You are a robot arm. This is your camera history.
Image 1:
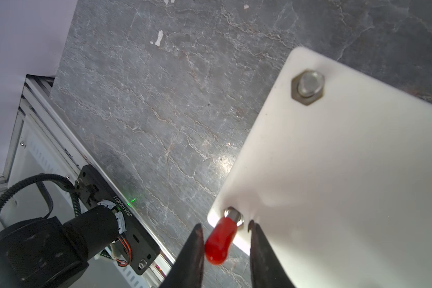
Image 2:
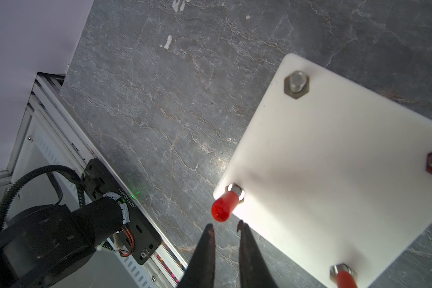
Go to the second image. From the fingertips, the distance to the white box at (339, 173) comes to 7.2 cm.
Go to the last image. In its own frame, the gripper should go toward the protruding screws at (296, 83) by 4.0 cm to the right and 6.8 cm up.
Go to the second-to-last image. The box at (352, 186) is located 6.6 cm from the end effector's fingertips.
